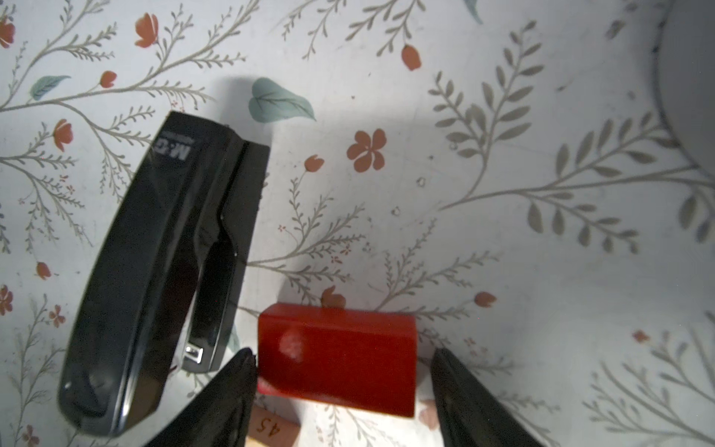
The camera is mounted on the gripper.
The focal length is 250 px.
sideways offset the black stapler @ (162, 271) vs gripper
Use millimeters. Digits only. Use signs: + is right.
-57
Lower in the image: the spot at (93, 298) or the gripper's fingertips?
the gripper's fingertips
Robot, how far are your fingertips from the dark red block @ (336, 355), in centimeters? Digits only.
0.9
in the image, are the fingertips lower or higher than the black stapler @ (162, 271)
lower
